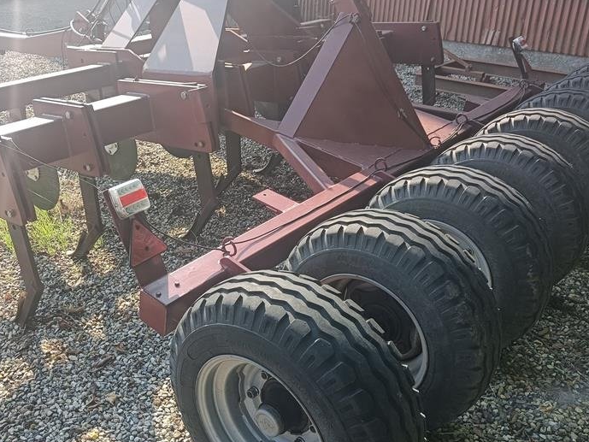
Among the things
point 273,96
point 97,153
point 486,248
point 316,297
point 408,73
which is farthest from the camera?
point 408,73

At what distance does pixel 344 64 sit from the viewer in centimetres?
386

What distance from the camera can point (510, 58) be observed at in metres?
8.97

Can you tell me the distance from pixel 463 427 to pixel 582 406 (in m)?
0.58

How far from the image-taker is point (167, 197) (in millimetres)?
5145

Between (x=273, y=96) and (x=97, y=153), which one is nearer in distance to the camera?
(x=97, y=153)

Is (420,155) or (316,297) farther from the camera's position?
(420,155)

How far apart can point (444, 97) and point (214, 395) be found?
250 inches

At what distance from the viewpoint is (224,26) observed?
431 centimetres

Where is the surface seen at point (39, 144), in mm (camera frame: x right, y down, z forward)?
(-1363, -413, 3170)

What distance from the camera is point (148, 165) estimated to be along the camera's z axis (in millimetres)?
5845

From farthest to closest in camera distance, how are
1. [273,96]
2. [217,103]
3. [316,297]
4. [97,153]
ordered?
[273,96] > [217,103] > [97,153] > [316,297]

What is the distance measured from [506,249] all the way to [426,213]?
0.36 m

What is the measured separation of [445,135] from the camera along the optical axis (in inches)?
169

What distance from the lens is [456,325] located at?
223 cm

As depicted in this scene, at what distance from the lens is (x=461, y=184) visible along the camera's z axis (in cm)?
275

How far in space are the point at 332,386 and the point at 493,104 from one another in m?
3.62

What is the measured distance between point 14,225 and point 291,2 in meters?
8.99

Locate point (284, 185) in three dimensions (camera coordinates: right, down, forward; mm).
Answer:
(-96, -316, 5403)

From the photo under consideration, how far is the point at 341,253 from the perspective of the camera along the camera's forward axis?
2355 mm

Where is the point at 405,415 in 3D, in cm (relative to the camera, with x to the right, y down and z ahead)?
(33, 59, 187)

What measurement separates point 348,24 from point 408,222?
6.25 ft
